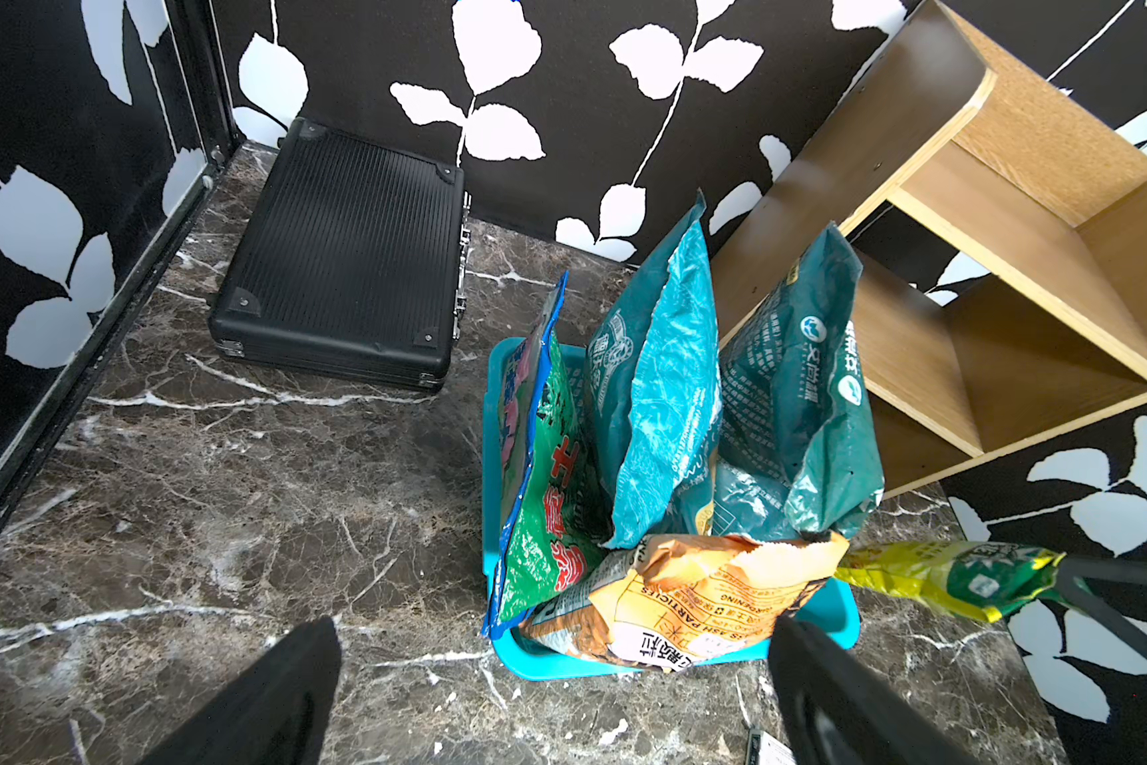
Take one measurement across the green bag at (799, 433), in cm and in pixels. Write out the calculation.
Real span: about 18.6 cm
Opposite edges: (799, 261), (799, 536)
Apparent span = 536 - 261 = 275 px
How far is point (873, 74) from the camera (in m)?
0.478
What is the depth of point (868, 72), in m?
0.492
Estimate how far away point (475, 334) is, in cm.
53.3
